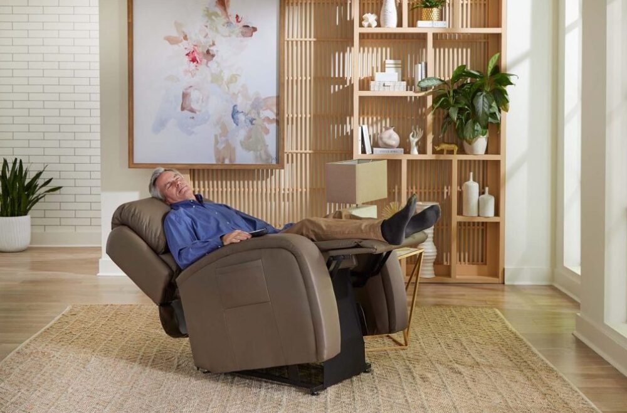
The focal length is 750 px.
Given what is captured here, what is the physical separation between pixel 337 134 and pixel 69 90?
3.46m

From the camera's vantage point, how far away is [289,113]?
629cm

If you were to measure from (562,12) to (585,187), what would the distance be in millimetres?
2135

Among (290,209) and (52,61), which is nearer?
(290,209)

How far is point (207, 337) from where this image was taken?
11.7ft

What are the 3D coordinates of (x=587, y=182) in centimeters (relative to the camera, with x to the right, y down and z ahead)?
(158, -14, 433)

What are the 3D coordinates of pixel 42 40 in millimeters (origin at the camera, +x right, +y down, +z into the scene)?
(-2930, -1792, 8109)

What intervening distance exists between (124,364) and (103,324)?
90 centimetres

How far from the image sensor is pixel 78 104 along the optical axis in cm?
818

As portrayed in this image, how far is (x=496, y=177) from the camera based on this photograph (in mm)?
6195

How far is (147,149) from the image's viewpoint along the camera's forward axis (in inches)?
243

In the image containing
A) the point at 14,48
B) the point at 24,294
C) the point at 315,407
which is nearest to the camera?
the point at 315,407

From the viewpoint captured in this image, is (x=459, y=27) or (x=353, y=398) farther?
(x=459, y=27)

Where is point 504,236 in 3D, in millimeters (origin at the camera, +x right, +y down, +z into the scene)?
(1564, 249, 6148)

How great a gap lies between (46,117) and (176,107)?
8.97 feet

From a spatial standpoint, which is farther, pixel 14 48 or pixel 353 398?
pixel 14 48

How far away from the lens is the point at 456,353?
161 inches

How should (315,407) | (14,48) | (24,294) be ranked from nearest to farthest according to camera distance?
(315,407) < (24,294) < (14,48)

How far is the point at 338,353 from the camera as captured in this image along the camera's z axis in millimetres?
3467

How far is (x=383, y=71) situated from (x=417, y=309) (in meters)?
2.13

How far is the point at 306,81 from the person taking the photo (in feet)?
20.5

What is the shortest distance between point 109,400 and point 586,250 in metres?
2.76

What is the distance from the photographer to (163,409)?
3.26m
